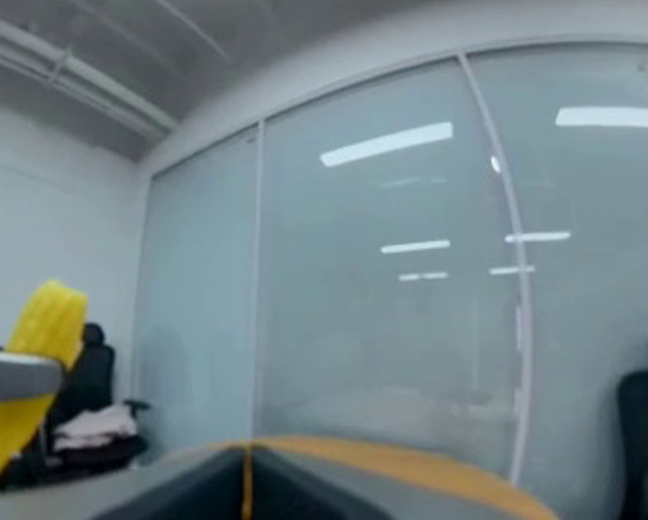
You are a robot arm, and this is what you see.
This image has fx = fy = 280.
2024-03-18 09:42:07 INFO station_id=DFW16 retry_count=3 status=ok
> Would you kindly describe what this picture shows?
The picture shows a wide-angle view of an indoor room with large glass panels reflecting ceiling lights, exposed pipes overhead, a black chair at the left, and yellow and grey parts close to the camera.
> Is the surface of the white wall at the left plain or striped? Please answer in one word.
Plain
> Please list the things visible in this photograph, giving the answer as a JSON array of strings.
["frosted glass panels", "white wall", "ceiling pipes", "black office chair", "folded pale cloth", "yellow object", "reflected ceiling lights"]
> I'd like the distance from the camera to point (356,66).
approximately 1.431 m
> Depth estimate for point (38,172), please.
approximately 1.334 m
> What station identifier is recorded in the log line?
The identifier is DFW16.
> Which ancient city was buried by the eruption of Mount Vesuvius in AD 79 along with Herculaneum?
The city of Pompeii was buried by the eruption.
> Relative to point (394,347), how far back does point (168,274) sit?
approximately 0.576 m
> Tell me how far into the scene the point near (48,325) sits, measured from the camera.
approximately 0.119 m
